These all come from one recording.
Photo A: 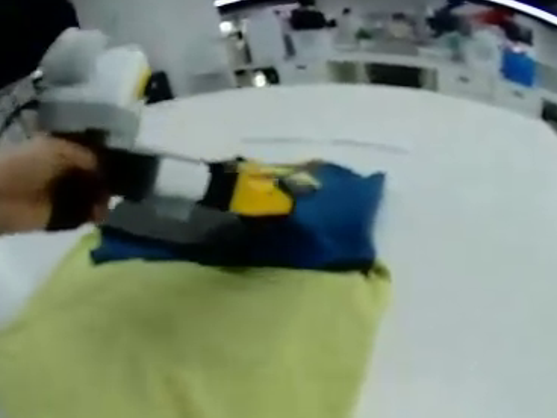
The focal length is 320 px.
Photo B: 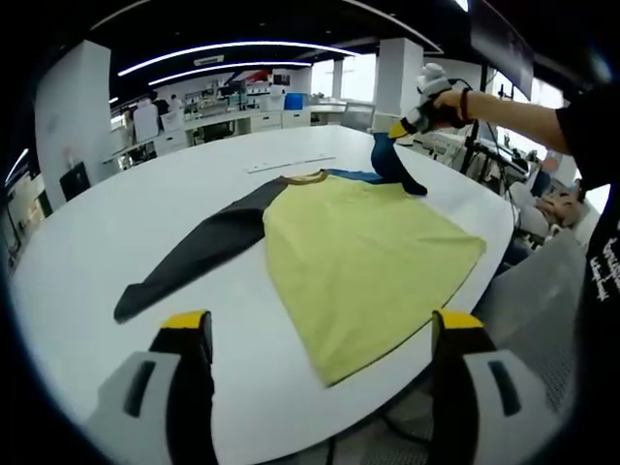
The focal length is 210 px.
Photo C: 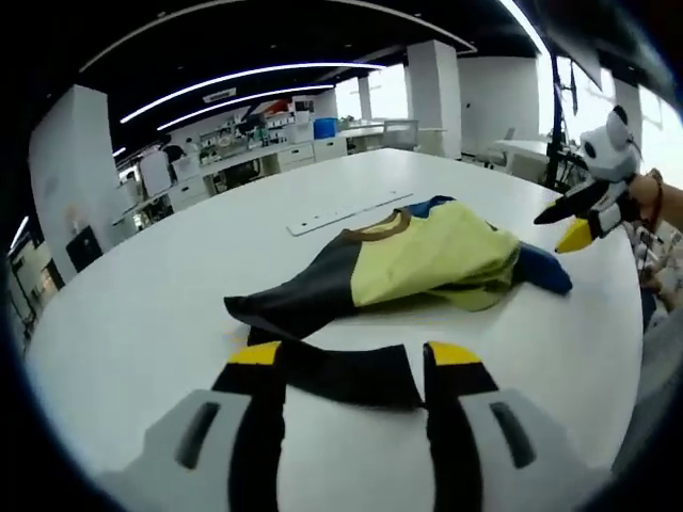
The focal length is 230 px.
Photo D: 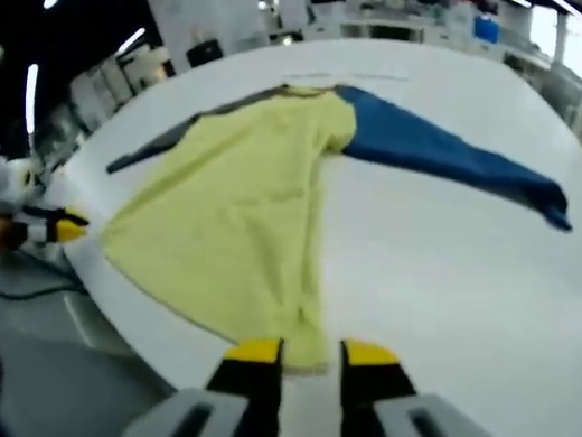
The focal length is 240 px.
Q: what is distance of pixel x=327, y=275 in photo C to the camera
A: 28.5 cm
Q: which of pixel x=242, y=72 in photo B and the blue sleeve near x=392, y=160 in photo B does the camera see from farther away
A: pixel x=242, y=72 in photo B
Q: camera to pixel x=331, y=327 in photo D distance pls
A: 13.9 cm
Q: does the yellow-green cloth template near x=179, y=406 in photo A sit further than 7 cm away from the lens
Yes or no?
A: yes
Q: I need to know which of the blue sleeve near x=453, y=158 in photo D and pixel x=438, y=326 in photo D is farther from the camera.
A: the blue sleeve near x=453, y=158 in photo D
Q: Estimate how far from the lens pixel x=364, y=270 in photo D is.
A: 16.0 cm
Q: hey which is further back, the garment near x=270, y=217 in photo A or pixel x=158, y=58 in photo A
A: pixel x=158, y=58 in photo A
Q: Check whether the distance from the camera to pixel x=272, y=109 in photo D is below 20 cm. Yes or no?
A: no
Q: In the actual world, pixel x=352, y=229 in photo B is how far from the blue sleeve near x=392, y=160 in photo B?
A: 21.3 cm
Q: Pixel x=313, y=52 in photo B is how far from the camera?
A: 487.4 cm
